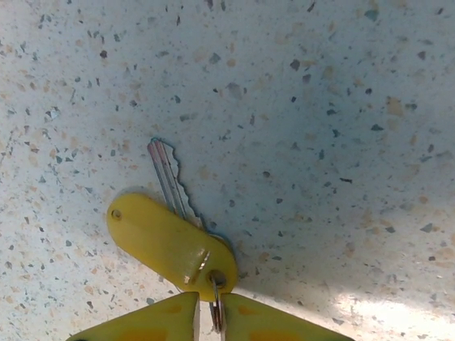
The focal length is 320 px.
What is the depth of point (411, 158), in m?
0.08
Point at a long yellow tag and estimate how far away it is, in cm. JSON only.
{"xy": [175, 249], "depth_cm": 10.0}
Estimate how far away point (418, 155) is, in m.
0.08
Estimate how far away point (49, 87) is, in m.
0.11
